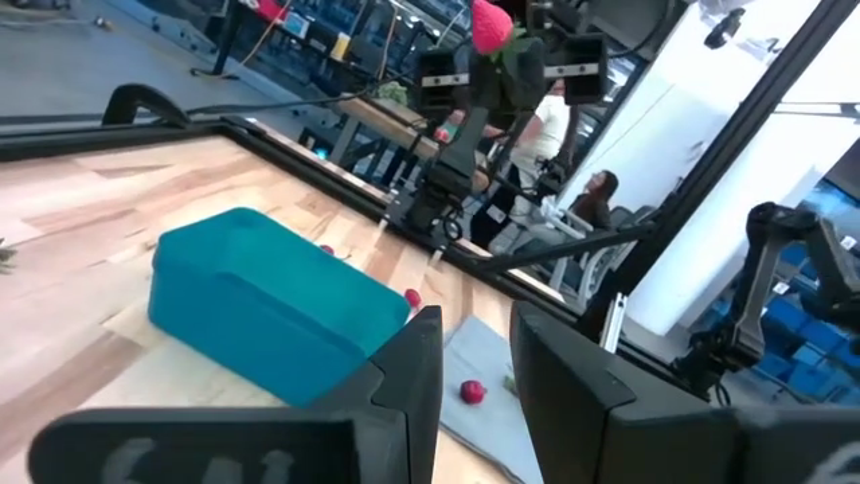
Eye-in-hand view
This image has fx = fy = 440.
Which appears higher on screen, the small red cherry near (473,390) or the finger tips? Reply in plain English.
The finger tips are higher in the camera image.

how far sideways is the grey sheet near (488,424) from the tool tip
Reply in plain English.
Measured left/right from the fingertips, the grey sheet near (488,424) sits 4.1 cm right.

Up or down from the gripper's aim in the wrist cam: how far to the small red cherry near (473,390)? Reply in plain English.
In tool coordinates, the vertical delta from the gripper's pointing axis to the small red cherry near (473,390) is 22.7 cm down.

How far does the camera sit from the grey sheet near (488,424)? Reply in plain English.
From the viewpoint of this photo, the grey sheet near (488,424) is 42.2 cm away.

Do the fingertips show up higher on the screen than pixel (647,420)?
Yes.

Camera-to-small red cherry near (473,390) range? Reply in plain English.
The small red cherry near (473,390) lies at roughly 43.3 cm from the camera.

